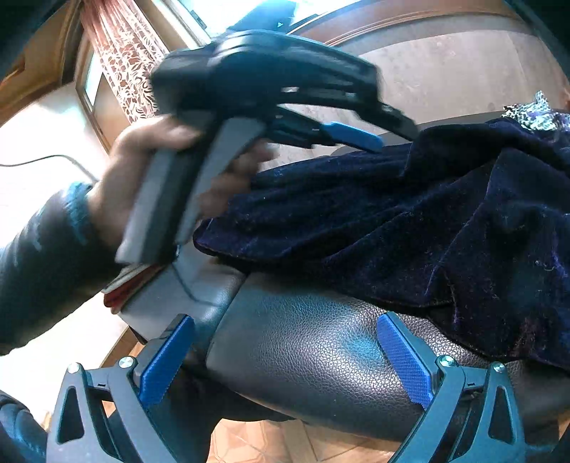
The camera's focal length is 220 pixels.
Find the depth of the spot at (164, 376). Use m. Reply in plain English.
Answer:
From the viewpoint of this photo, the spot at (164, 376) is 0.071 m away.
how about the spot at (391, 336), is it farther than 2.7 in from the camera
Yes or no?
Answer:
Yes
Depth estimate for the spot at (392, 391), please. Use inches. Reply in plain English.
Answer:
The camera sees the spot at (392, 391) at a depth of 3.2 in.
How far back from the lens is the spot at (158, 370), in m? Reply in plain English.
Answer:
From the lens, the spot at (158, 370) is about 0.069 m away.
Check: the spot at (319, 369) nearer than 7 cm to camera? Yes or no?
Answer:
No
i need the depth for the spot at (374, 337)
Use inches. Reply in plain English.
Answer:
The spot at (374, 337) lies at roughly 4.3 in from the camera.
